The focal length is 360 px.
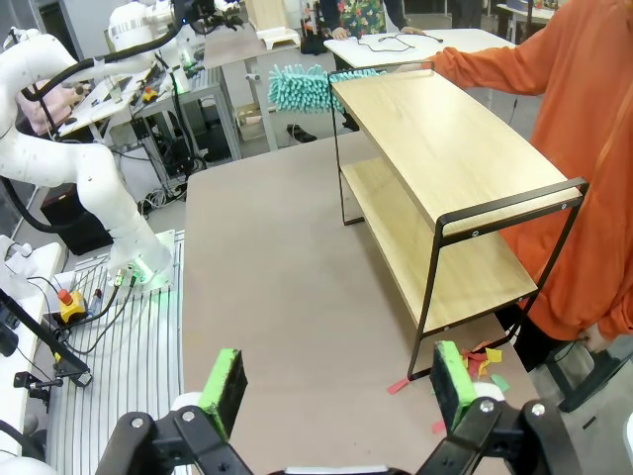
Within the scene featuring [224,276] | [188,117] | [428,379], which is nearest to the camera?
[428,379]

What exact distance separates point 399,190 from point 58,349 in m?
0.77

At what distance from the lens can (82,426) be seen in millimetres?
674

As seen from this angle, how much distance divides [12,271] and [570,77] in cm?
149.4

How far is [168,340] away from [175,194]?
1885 mm

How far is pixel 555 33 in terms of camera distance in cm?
47.4

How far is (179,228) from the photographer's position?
2.25 meters

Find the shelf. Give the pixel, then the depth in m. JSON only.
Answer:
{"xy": [435, 139], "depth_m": 0.423}

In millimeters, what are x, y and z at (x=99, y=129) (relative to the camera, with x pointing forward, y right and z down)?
(2106, -1538, -823)

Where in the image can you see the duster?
(302,88)

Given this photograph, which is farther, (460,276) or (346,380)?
(346,380)

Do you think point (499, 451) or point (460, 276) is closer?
point (499, 451)

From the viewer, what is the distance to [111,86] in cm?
214.0

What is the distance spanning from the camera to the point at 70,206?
2010 mm

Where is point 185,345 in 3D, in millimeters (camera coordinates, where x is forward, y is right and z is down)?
(657, -260, 200)

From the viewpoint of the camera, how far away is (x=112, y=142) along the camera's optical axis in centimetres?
233.7

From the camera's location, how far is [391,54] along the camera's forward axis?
162.1cm

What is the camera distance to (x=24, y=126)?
6.330 ft

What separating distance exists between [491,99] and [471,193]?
3278mm
